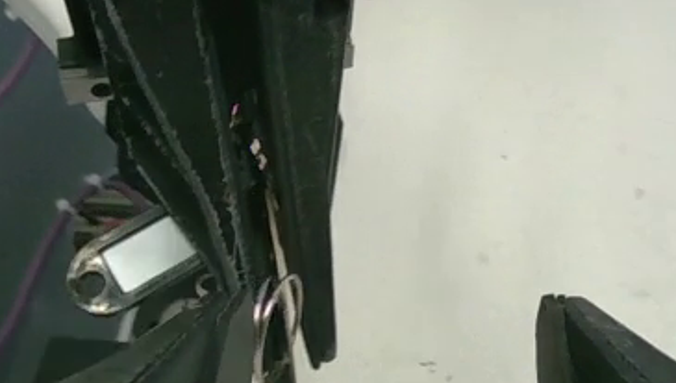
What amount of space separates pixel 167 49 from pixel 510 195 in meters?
0.416

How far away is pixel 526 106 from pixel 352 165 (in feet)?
0.456

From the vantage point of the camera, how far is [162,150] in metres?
0.198

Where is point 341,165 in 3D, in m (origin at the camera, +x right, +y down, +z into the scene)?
(0.004, -0.019, 0.586)

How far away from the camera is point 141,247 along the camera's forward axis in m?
0.211

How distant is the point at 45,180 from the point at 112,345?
15.5 centimetres

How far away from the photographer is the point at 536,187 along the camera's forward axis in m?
0.552

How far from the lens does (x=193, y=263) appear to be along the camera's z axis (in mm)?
213

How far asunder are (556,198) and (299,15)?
411 millimetres

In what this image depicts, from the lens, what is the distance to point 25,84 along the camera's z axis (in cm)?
67.4

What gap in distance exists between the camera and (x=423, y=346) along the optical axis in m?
0.494

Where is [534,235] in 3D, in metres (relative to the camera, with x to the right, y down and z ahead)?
(0.132, 0.030, 0.530)

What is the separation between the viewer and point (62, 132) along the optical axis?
0.637 metres

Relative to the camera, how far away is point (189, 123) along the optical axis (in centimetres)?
17.0

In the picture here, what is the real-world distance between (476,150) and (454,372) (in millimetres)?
172

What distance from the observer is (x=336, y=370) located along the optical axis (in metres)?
0.492

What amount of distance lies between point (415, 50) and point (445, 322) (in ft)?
0.797

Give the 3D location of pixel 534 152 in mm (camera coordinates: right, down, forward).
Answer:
(142, -28, 571)
